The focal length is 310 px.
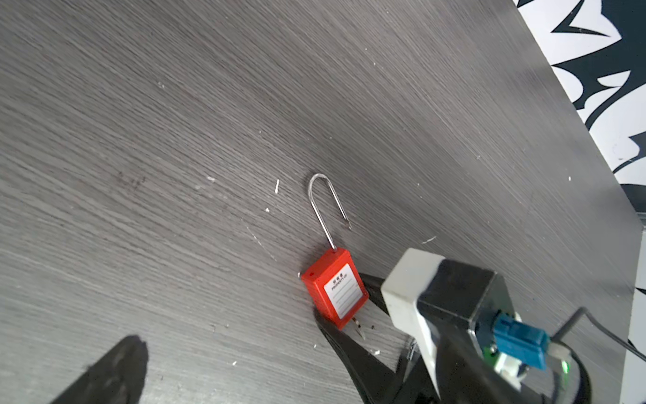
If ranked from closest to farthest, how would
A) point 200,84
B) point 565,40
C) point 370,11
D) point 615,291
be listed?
point 200,84 < point 370,11 < point 565,40 < point 615,291

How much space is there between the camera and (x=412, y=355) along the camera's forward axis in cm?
32.9

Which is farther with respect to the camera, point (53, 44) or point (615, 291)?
point (615, 291)

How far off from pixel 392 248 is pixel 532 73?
355 millimetres

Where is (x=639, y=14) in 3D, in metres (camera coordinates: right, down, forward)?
(0.403, -0.228, 0.436)

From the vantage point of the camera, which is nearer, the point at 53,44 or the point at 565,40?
the point at 53,44

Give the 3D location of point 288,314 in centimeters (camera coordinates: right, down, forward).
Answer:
(-2.8, 8.0, 24.7)

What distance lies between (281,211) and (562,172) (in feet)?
1.674

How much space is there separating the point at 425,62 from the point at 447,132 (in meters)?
0.075

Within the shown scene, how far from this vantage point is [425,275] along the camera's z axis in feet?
0.602

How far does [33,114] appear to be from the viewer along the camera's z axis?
146 mm

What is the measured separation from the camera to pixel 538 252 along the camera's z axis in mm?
498

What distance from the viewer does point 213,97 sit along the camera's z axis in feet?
0.666

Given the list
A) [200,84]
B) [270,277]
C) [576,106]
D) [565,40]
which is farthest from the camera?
[576,106]

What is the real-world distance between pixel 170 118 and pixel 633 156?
843mm

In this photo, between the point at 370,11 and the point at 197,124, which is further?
the point at 370,11

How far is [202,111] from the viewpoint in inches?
7.82

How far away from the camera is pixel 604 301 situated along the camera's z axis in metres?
0.661

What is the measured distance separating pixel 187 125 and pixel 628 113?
721 millimetres

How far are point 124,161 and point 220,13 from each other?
0.377ft

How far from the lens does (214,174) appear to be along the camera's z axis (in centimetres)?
20.6

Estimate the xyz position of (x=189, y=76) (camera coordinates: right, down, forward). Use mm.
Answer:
(-88, -78, 193)

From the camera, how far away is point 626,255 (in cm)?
73.8
